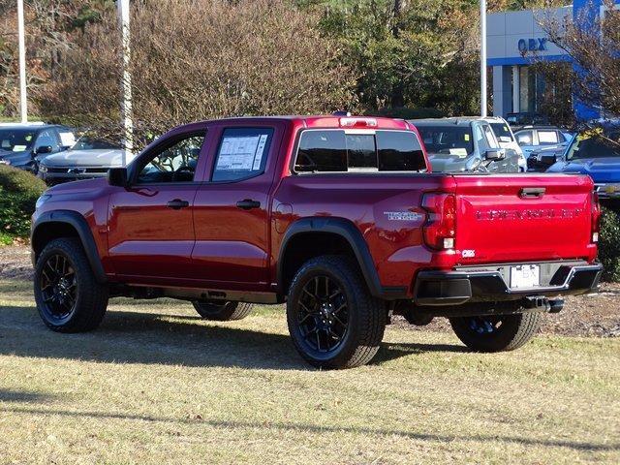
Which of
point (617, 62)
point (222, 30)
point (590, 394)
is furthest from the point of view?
point (222, 30)

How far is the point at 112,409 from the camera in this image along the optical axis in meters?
7.95

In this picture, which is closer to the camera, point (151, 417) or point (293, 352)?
point (151, 417)

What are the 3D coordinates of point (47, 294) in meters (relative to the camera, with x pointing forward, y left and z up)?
(11.61, 2.39, -0.57)

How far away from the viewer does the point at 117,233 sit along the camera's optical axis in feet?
35.9

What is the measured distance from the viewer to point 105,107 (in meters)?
19.3

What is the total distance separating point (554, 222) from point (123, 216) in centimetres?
378

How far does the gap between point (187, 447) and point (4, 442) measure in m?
1.05

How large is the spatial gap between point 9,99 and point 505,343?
48538 millimetres

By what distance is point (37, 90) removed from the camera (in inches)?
1812

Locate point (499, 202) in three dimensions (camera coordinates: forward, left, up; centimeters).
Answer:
(877, -130, 20)

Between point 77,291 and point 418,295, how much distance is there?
3.81 m

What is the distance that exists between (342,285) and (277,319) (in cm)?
339

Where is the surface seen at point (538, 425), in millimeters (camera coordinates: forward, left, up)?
(7316, -1309, -1109)

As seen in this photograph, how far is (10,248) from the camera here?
20.2 metres

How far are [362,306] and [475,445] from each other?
2.32 metres

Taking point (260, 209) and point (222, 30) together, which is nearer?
point (260, 209)

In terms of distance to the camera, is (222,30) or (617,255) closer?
(617,255)

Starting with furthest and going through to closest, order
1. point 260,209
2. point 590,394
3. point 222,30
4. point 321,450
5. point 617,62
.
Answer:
point 222,30 > point 617,62 > point 260,209 > point 590,394 > point 321,450

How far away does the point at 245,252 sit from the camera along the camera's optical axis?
9891mm

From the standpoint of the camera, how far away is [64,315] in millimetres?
11492

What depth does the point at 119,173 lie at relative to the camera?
10.9m

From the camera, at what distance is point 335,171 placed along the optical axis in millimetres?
10070
